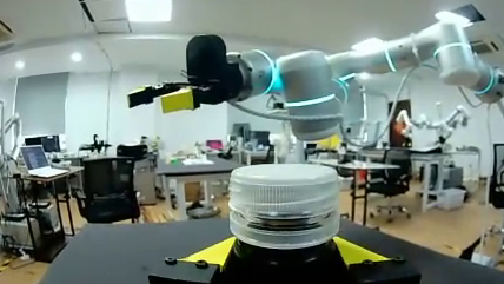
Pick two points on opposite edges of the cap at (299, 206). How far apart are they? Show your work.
True size ≈ 4.3 cm
Edge pixels: (229, 206), (338, 206)
Size in pixels = 338 - 229 = 109 px
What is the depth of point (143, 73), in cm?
288.9
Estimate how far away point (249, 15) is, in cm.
221.3
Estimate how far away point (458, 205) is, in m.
3.204
